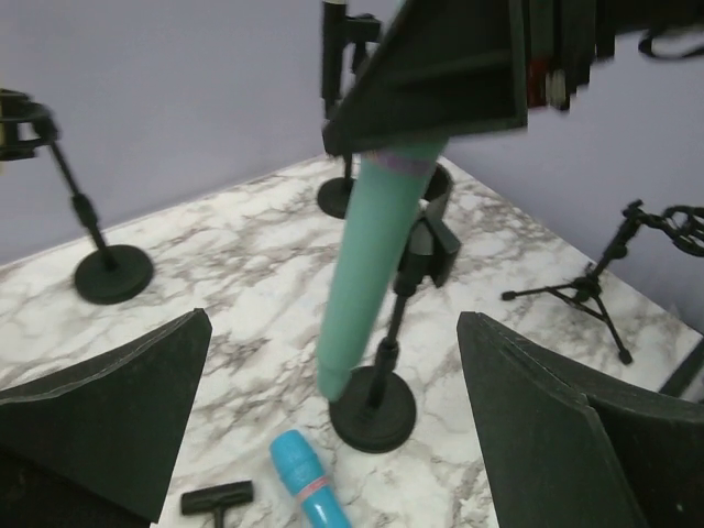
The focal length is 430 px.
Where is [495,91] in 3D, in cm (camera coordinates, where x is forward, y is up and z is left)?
(15.2, 6.3, -5.0)

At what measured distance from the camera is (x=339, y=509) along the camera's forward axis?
1.406 ft

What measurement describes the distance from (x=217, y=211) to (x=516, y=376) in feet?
2.393

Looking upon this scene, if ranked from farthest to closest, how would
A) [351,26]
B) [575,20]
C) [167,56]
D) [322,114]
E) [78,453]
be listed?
[322,114] → [167,56] → [351,26] → [575,20] → [78,453]

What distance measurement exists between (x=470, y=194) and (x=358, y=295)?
684mm

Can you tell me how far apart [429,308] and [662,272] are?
0.418 meters

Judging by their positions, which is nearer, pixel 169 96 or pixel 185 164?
pixel 169 96

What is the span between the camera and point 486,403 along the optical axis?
0.119m

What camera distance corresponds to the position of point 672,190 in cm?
66.5

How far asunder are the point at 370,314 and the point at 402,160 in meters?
0.097

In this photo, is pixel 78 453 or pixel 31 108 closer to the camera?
pixel 78 453

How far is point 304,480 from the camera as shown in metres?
0.436

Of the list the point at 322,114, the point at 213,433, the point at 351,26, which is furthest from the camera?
the point at 322,114

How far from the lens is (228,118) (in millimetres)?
729

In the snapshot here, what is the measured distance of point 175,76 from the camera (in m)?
0.633

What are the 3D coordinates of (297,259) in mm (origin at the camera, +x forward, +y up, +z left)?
(700, 17, 93)

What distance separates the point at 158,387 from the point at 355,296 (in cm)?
14.1

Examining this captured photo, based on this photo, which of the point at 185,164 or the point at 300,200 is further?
the point at 300,200

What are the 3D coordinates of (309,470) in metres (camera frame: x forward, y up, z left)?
(0.441, -0.207, 0.047)

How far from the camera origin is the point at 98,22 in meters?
0.535

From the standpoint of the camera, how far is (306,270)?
2.246 feet

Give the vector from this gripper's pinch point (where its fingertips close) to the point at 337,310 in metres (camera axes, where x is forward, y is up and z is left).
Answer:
(0.102, -0.005, 0.004)

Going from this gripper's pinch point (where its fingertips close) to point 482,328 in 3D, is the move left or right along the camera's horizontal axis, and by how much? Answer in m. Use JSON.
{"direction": "right", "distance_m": 0.043}

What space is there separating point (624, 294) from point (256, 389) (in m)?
0.612

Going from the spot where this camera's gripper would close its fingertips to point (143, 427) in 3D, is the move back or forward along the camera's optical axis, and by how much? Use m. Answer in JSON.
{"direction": "back", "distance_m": 0.046}

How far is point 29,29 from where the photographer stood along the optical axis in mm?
497

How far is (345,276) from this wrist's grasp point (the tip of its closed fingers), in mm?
89
